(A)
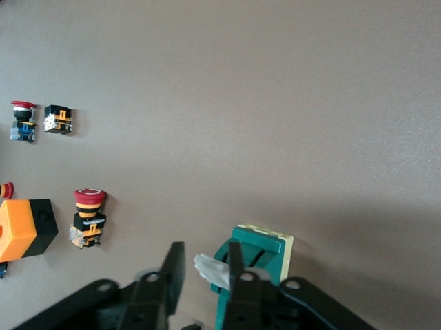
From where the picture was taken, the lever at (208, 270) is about 177 millimeters away.
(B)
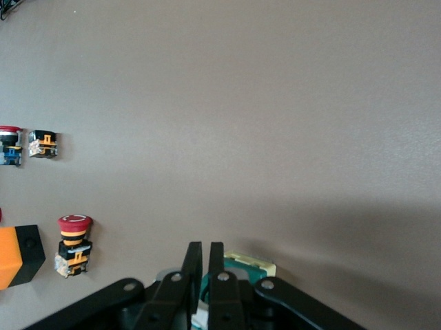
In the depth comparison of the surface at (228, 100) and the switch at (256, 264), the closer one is the switch at (256, 264).
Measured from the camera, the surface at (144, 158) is 309 millimeters away.
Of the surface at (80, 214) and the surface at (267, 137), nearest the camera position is the surface at (267, 137).
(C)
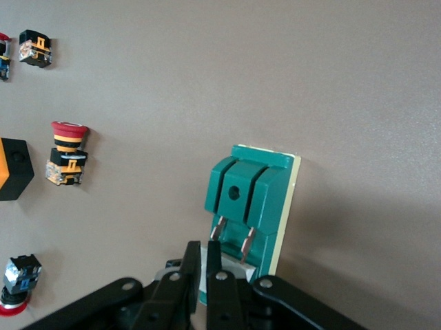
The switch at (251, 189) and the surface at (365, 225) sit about 76 millimeters from each other.
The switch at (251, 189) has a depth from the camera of 160 millimeters.
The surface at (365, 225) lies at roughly 166 millimeters from the camera.
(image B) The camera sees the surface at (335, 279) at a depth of 183 millimeters.
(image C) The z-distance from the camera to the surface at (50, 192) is 380 millimeters.
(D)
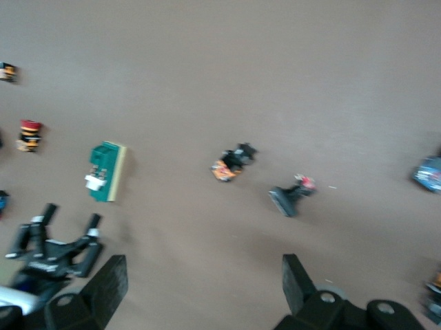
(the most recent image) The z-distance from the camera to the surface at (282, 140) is 439 millimeters.
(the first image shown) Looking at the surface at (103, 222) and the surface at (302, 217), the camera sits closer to the surface at (302, 217).
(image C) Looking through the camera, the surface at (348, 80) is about 176 millimeters away.
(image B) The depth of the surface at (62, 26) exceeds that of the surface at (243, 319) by 383 millimeters.
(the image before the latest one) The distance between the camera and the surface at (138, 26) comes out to 293 millimeters.
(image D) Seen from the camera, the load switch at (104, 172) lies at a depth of 530 millimeters.
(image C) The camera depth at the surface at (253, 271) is 165 millimeters.
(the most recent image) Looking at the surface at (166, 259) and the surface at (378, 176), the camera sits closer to the surface at (378, 176).
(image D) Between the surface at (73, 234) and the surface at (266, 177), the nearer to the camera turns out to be the surface at (266, 177).
